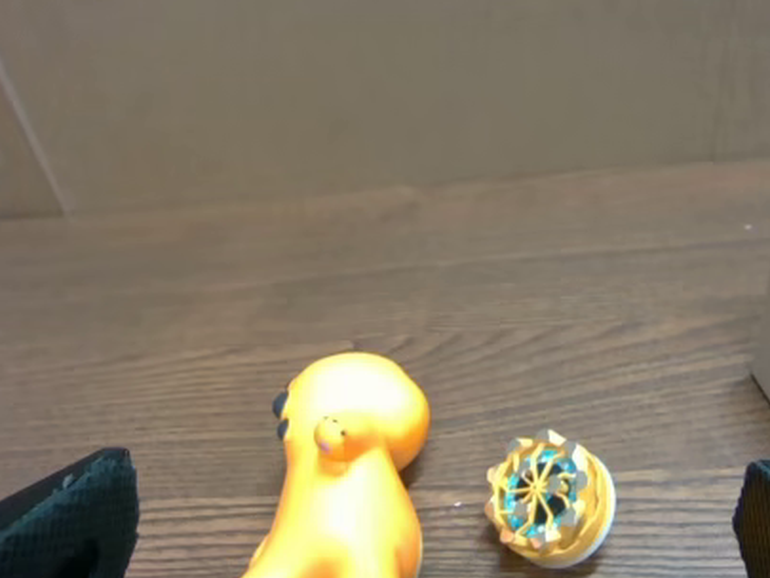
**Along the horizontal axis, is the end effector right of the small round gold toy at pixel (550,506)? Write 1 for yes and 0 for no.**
0

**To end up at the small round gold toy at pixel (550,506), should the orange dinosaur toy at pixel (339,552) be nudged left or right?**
Right.

